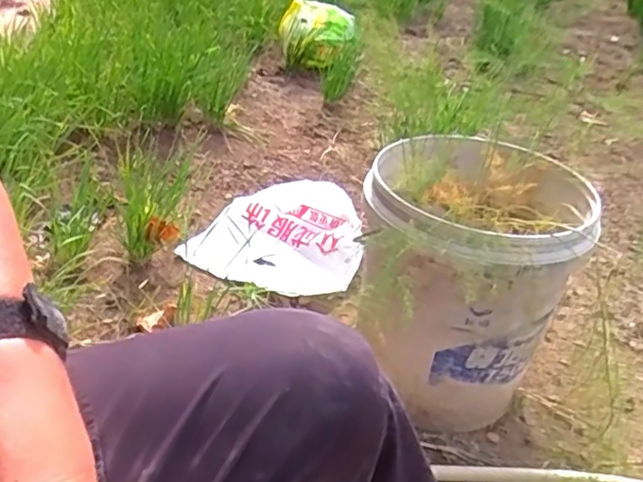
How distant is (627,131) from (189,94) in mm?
1298

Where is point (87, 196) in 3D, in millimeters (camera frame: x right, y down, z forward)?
(-502, -96, 1270)

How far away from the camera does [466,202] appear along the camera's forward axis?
860mm

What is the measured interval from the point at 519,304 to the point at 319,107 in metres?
1.378

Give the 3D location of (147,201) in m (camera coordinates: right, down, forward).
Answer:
(-0.358, -0.081, 1.222)

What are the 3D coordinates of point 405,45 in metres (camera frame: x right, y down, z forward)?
(0.372, -0.872, 2.740)

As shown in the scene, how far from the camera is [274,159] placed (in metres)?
1.633

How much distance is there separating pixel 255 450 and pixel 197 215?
3.549ft

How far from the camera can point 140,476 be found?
314mm

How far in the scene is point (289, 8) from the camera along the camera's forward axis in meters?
2.329

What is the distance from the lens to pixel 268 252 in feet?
4.174

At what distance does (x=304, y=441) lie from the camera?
33.8 cm

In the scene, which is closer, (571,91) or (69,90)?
(69,90)

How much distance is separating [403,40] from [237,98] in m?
0.943

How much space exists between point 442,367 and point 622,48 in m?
1.957

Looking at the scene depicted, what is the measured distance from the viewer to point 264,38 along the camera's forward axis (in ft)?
7.685

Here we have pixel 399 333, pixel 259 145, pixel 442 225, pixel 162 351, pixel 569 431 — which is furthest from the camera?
pixel 259 145

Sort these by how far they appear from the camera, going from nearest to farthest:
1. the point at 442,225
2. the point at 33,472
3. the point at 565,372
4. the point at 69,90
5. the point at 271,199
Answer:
the point at 33,472
the point at 442,225
the point at 565,372
the point at 271,199
the point at 69,90

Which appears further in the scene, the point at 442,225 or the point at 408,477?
the point at 442,225

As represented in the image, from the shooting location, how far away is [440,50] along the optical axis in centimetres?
257.5

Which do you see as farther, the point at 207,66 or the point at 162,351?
the point at 207,66

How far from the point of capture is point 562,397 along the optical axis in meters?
0.997

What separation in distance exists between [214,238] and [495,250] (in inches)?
24.24
